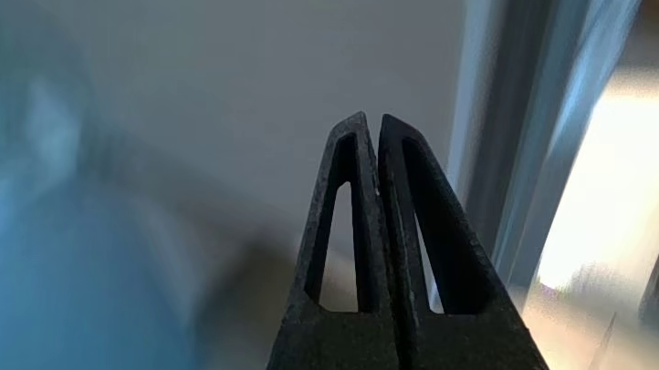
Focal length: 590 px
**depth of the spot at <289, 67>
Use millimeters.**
342

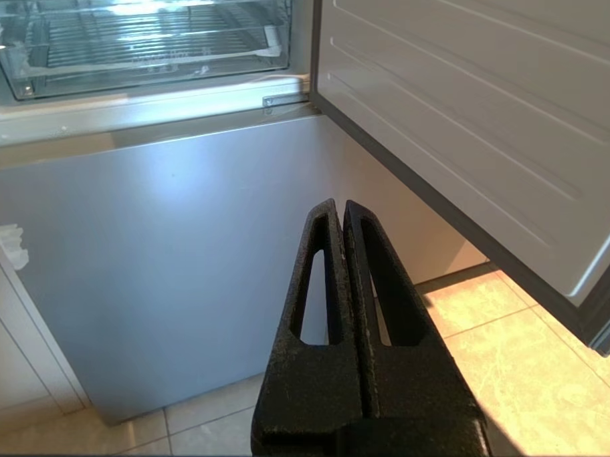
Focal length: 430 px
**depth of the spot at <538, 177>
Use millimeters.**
388

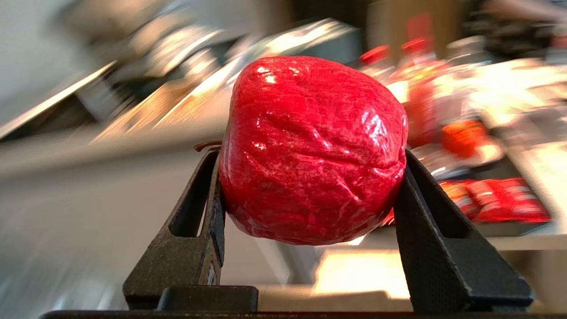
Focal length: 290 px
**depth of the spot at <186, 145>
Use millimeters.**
322

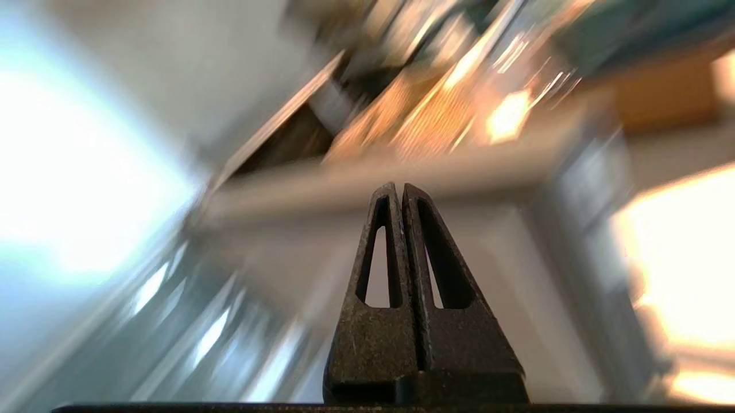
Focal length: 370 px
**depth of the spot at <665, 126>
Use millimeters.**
583

